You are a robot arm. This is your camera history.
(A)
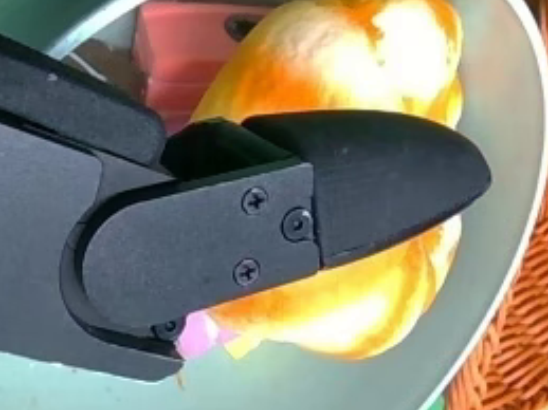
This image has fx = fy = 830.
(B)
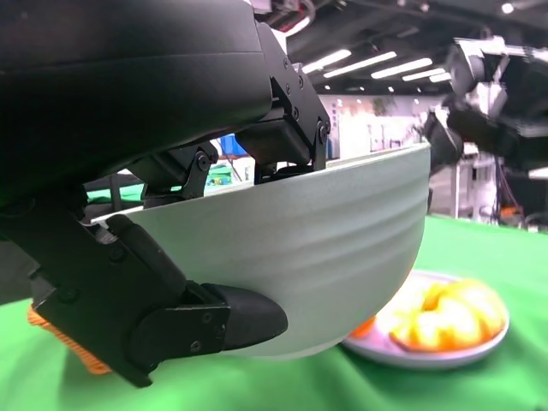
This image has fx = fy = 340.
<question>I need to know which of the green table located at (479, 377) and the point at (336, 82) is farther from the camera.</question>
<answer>The point at (336, 82).</answer>
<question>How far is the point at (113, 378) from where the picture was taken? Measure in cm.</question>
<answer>About 32.5cm.</answer>
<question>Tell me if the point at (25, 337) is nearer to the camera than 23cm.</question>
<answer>No.</answer>
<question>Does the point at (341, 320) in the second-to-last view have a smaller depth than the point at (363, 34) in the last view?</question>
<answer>Yes.</answer>
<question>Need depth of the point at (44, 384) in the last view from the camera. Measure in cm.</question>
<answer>About 32.1cm.</answer>
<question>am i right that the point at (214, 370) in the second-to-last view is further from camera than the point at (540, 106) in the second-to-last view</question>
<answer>Yes.</answer>
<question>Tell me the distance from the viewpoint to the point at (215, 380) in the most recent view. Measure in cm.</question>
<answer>About 31.2cm.</answer>
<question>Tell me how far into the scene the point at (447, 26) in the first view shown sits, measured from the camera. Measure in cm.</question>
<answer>About 22.4cm.</answer>
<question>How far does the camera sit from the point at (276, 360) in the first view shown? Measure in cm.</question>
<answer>About 30.4cm.</answer>
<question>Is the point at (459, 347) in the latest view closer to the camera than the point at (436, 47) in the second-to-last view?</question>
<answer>No.</answer>
